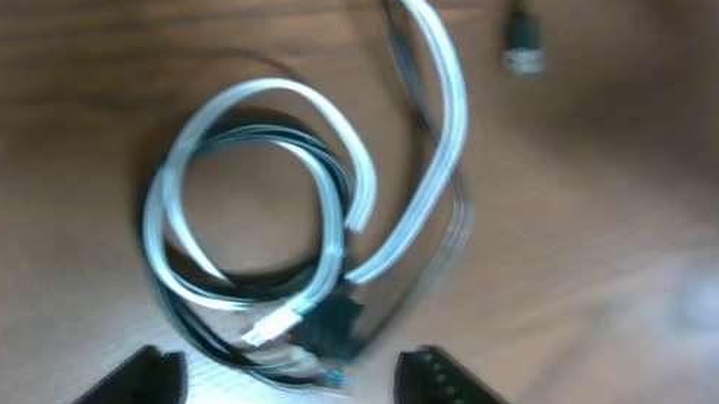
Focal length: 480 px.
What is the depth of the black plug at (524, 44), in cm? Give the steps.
Real span ≈ 3.6 cm
Opposite edges: (524, 10), (524, 73)
Span in pixels = 73 − 10 = 63 px
Distance from the camera = focal length × real span / span in pixels = 480 × 3.6 / 63 = 27.4 cm
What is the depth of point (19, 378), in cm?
19.1
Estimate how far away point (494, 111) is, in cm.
26.4
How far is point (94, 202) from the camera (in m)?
0.202
